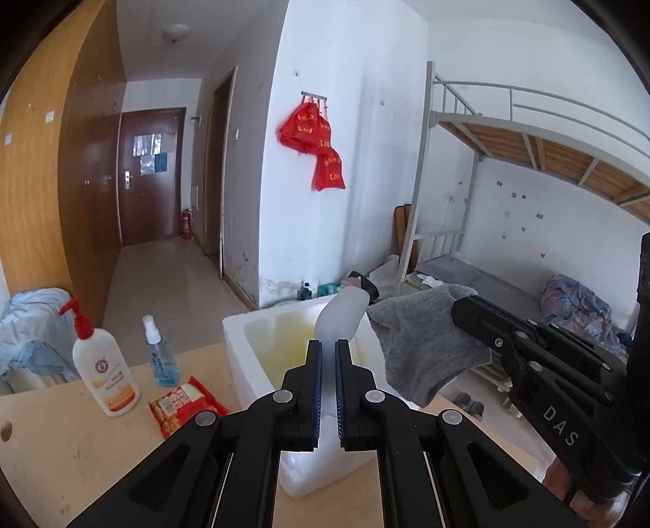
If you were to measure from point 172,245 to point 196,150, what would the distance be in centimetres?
136.0

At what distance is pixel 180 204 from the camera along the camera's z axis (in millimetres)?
3190

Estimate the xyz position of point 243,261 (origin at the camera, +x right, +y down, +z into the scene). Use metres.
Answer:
(-0.630, -0.158, 1.812)

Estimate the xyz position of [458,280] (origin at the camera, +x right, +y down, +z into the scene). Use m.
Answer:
(0.859, -0.015, 1.472)

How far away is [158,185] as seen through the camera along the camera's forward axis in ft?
9.32

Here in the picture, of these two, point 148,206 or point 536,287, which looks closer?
point 536,287

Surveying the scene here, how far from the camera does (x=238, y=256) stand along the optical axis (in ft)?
6.13

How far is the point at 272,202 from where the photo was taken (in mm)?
1464

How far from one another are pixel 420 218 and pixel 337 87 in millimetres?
1460

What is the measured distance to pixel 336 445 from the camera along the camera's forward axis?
17.3 cm

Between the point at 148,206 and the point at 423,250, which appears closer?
the point at 423,250

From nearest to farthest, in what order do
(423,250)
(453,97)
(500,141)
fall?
(500,141) < (453,97) < (423,250)

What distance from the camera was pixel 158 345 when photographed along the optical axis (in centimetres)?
30.8

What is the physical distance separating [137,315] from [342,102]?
7.352 feet

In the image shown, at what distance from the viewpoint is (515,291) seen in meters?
1.56

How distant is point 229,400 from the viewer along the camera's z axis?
0.34m

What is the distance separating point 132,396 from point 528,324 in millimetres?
473

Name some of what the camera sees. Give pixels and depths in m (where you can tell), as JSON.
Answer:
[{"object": "table", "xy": [61, 443]}, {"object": "white box", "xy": [237, 345], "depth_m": 0.232}, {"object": "grey cloth", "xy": [422, 345], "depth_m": 0.142}, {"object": "spray bottle", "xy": [160, 358], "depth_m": 0.310}, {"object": "pump bottle", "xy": [103, 374]}, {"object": "snack packet", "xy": [183, 405], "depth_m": 0.283}]
